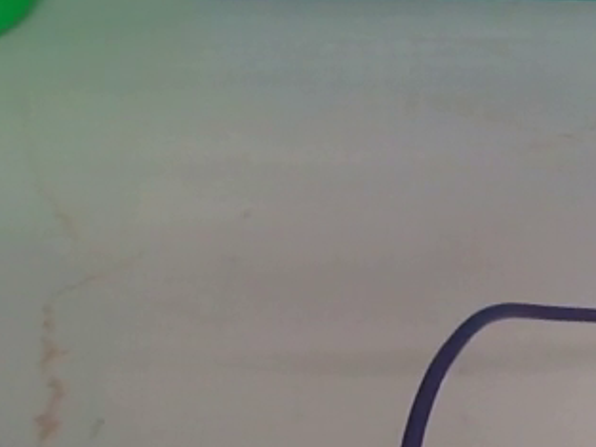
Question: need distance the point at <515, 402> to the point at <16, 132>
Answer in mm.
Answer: 205

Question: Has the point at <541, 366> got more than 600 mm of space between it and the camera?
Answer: no

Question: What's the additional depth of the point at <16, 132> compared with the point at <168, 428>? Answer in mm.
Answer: 53

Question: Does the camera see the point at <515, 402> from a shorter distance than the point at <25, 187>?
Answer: yes

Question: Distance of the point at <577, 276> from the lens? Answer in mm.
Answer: 243

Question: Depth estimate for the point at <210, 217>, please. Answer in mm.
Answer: 269

